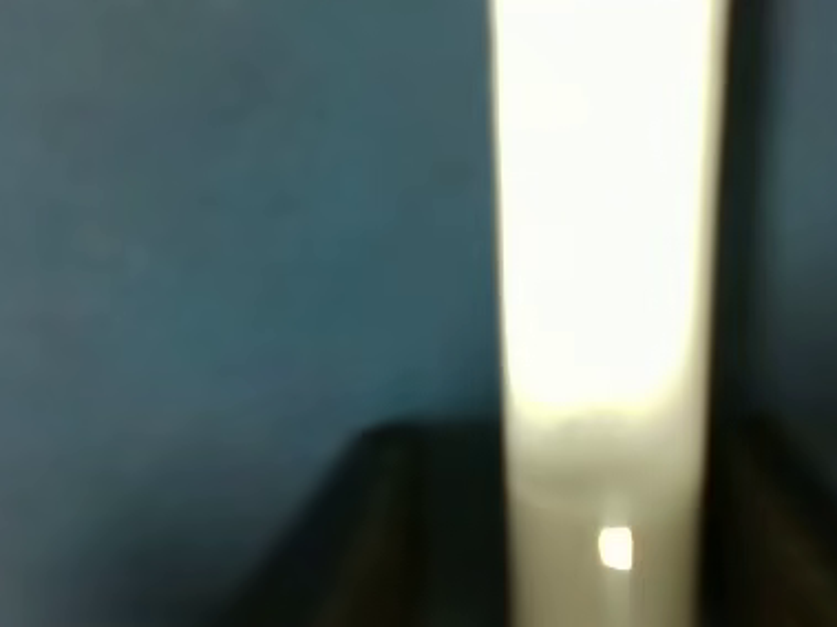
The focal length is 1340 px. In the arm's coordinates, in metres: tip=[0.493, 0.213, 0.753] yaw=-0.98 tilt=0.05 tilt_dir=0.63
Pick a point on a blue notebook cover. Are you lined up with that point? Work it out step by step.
Blue notebook cover: at (131, 102)
Where the gripper would land: (552, 524)
Offset right in the image: about -0.033 m
Offset up in the image: about 0.043 m
Image right, in the arm's axes = (cos(yaw), sin(yaw)) = (cos(-0.98), sin(-0.98)) = (0.557, -0.830)
Image up, in the arm's axes = (-sin(yaw), cos(yaw)) = (0.830, 0.557)
Move = offset right * image right + offset up * image up = -0.033 * (0.557, -0.830) + 0.043 * (0.830, 0.557) = (0.017, 0.051) m
Target = tip + move = (0.493, 0.213) + (0.017, 0.051) = (0.510, 0.264) m
Distance to move = sqrt(0.017^2 + 0.051^2) = 0.054 m
Lined up (within 0.02 m)? 0.054 >= 0.02, so no
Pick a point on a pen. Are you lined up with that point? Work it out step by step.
Pen: at (604, 168)
Where the gripper would land: (552, 524)
Offset right in the image: about 0.003 m
Offset up in the image: about 0.041 m
Image right, in the arm's axes = (cos(yaw), sin(yaw)) = (cos(-0.98), sin(-0.98)) = (0.557, -0.830)
Image up, in the arm's axes = (-sin(yaw), cos(yaw)) = (0.830, 0.557)
Move = offset right * image right + offset up * image up = 0.003 * (0.557, -0.830) + 0.041 * (0.830, 0.557) = (0.036, 0.020) m
Target = tip + move = (0.493, 0.213) + (0.036, 0.020) = (0.529, 0.233) m
Distance to move = sqrt(0.036^2 + 0.020^2) = 0.041 m
Lined up (within 0.02 m)? 0.041 >= 0.02, so no
